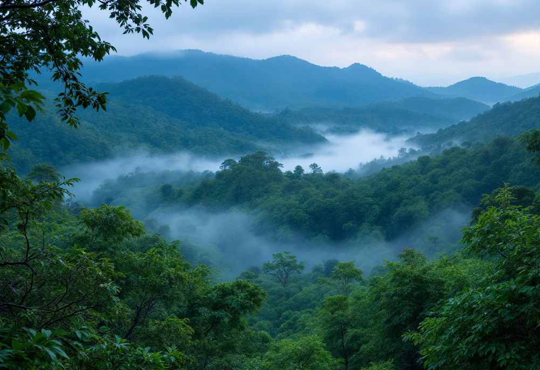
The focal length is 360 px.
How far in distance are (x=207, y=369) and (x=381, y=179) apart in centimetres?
5519

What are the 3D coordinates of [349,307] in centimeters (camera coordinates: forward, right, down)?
(1762, 397, 608)

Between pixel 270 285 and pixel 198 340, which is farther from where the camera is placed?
pixel 270 285

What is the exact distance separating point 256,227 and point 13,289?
59.7 meters

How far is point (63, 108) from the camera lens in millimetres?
3653

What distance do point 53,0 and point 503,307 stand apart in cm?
587

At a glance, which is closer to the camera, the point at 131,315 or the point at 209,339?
the point at 131,315

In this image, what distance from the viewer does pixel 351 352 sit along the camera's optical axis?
1653 cm

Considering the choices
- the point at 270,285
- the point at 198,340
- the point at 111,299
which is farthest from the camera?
the point at 270,285

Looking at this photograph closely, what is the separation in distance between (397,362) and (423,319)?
2.17 meters

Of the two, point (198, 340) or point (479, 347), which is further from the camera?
point (198, 340)

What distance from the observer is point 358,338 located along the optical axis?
51.2ft

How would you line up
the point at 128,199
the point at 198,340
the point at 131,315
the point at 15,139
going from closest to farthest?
the point at 15,139, the point at 131,315, the point at 198,340, the point at 128,199

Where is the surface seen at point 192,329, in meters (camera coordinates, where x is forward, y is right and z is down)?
(9.67, -2.13, 3.96)

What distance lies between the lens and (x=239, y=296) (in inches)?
504

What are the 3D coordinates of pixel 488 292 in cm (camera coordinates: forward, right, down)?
(499, 306, 151)

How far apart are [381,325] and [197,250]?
126 ft

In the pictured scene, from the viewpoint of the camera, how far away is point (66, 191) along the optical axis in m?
3.55

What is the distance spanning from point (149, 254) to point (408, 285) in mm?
8180

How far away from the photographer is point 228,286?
13.2 metres

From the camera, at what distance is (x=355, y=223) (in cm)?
5695

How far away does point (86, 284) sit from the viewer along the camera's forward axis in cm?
430

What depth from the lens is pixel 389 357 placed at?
39.0ft
